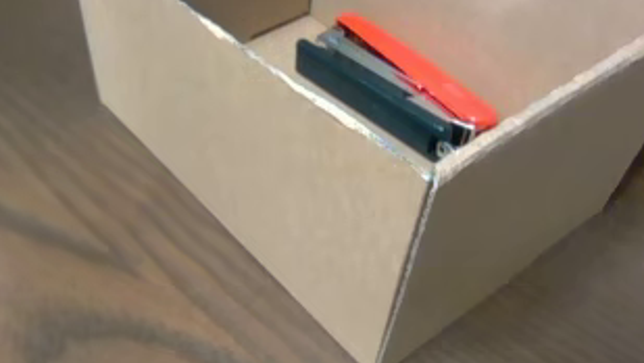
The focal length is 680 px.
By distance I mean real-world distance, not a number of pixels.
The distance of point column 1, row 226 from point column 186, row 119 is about 3.7 inches.
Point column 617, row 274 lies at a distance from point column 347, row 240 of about 5.2 inches.
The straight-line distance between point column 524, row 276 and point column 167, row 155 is 6.0 inches.
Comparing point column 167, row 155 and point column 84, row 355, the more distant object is point column 167, row 155.
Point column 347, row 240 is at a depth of 8.0 inches.
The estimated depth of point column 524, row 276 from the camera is 10.7 inches.
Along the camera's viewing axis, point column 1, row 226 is 10.5 inches out.
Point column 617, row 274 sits 10.9 inches from the camera.
